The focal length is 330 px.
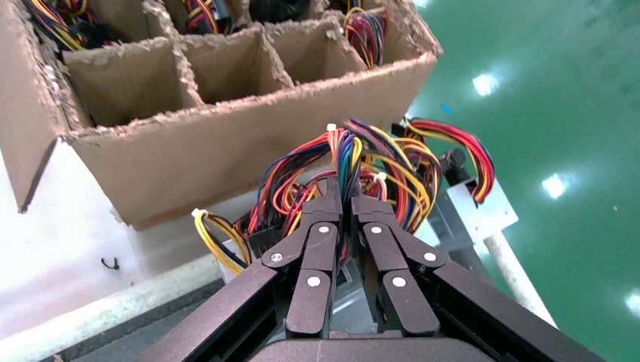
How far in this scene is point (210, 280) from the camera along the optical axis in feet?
1.078

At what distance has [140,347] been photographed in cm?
34.7

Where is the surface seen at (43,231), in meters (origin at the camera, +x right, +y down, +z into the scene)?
(-0.374, 0.062, 0.437)

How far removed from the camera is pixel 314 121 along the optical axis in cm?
35.3

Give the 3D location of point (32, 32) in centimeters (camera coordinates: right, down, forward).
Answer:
(-22.1, -11.7, 24.9)

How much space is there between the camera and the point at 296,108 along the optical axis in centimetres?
32.2

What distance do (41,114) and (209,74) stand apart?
0.542ft

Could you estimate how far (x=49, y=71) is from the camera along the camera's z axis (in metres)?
0.245

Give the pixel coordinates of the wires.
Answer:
[355, 161]

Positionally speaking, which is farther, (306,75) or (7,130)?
(306,75)

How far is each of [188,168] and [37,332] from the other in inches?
7.08

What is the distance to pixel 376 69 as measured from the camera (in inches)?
14.08

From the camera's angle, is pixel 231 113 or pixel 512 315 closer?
pixel 512 315

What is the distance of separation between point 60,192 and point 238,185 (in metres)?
0.279

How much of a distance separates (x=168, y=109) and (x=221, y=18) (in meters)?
0.120

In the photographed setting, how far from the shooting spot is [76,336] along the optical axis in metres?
0.276

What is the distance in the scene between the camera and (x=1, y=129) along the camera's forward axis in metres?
0.289

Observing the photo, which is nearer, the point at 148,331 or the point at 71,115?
the point at 71,115
